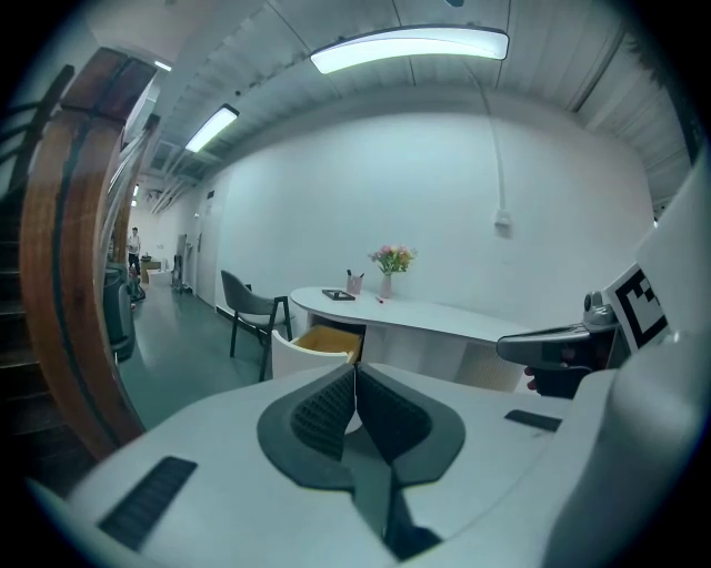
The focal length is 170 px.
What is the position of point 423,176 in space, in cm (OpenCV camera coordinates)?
(48.6, -71.6, 99.5)

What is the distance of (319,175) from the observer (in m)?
1.326

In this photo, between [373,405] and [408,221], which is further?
[408,221]

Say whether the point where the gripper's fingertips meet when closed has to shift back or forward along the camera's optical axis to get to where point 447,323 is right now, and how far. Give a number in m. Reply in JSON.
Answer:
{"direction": "forward", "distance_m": 0.505}

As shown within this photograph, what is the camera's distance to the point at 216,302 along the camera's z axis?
2.172m

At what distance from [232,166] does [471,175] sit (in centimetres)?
306.8

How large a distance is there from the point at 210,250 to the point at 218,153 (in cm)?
175.5

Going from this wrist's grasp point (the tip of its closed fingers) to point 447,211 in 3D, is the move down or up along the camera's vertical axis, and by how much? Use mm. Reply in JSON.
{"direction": "up", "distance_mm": 502}

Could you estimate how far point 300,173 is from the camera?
4.634 feet

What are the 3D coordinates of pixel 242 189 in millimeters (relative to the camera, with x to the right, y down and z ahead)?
(-1452, -1215, 1823)

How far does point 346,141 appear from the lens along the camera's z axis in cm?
121.3

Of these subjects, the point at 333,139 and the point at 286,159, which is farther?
the point at 286,159

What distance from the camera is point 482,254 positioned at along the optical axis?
0.879 m

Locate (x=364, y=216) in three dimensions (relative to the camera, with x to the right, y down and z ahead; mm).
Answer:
(87, -467, 1174)

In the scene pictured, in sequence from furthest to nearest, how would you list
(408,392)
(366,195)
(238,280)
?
1. (366,195)
2. (238,280)
3. (408,392)

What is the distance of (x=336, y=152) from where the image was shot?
1254 mm

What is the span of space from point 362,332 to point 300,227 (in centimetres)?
110.9

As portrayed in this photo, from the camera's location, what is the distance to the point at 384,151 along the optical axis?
42.88 inches

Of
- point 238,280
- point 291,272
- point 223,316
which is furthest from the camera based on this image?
point 223,316

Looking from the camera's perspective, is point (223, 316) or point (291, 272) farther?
point (223, 316)

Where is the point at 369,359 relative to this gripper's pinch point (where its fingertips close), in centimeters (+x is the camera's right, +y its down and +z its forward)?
(6.7, 30.7, 60.9)

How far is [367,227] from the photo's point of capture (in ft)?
3.841

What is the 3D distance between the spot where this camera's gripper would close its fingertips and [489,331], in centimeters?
72.4

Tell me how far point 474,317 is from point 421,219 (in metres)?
0.682

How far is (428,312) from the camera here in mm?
760

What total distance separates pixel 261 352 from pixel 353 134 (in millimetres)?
2181

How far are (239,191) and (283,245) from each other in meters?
1.292
